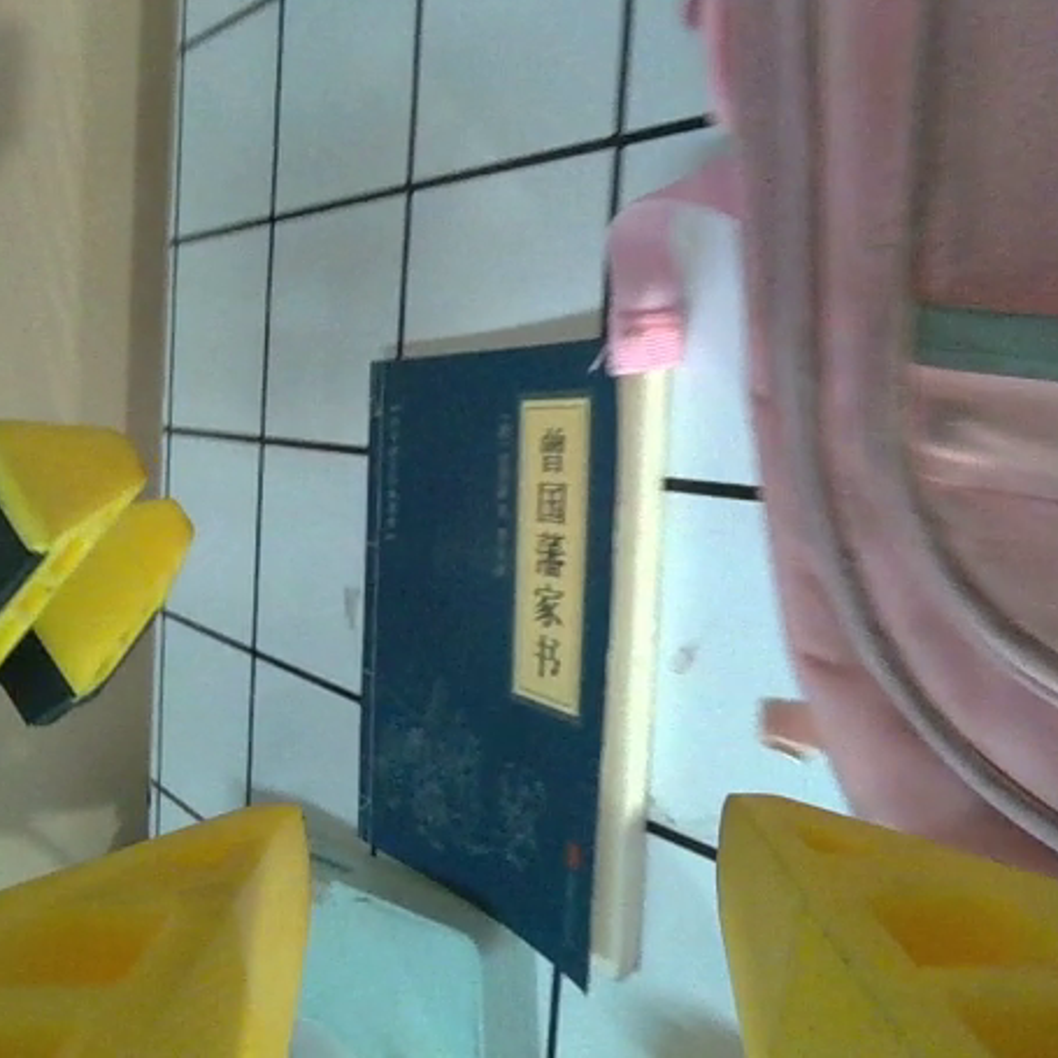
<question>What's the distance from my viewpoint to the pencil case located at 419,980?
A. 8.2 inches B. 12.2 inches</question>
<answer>B. 12.2 inches</answer>
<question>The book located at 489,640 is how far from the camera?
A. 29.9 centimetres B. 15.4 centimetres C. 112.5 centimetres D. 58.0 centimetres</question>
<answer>A. 29.9 centimetres</answer>
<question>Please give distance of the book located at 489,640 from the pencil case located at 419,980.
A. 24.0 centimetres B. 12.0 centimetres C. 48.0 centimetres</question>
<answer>B. 12.0 centimetres</answer>
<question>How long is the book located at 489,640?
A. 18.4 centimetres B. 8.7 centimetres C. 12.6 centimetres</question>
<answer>A. 18.4 centimetres</answer>
